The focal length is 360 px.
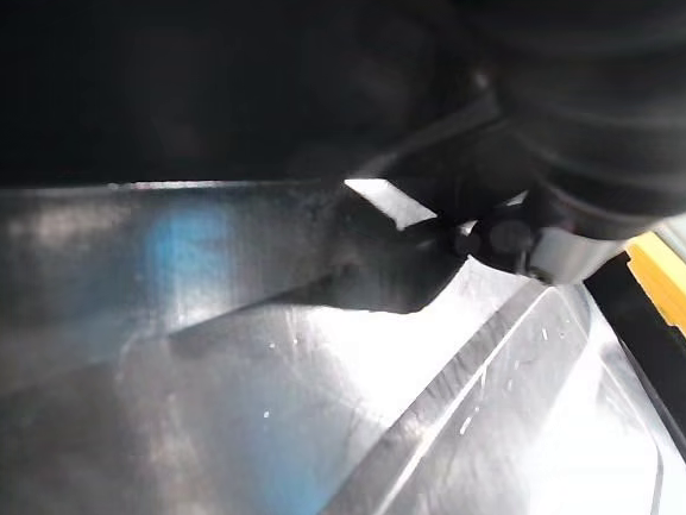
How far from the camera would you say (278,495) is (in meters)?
0.070

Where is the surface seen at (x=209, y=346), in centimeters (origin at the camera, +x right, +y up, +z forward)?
(-2.7, -1.8, 7.3)

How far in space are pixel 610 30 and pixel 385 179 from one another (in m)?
0.057

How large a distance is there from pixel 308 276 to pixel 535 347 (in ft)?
0.251

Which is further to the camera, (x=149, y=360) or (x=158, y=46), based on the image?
(x=149, y=360)

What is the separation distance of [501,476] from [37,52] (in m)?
0.123

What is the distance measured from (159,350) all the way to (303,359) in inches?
1.23

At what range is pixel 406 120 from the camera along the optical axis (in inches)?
2.43

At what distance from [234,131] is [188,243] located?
0.021m

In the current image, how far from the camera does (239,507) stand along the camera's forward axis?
65 mm

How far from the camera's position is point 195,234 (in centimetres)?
6.3

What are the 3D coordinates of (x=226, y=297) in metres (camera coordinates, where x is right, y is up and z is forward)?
(-0.024, -0.008, 0.076)

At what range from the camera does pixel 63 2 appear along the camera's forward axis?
0.031 meters

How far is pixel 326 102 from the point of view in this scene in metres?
0.053

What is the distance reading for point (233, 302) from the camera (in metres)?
0.077

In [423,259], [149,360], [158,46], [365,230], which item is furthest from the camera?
[423,259]

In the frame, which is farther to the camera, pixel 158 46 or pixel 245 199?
pixel 245 199

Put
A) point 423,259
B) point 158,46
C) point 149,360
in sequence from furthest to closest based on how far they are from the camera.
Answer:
point 423,259 → point 149,360 → point 158,46

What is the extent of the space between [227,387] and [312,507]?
0.098 ft

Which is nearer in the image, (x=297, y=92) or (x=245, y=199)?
(x=297, y=92)

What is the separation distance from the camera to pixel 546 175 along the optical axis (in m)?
0.059

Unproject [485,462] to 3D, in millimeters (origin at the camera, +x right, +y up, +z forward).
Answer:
(39, -55, 97)

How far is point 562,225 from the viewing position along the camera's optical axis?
0.083m
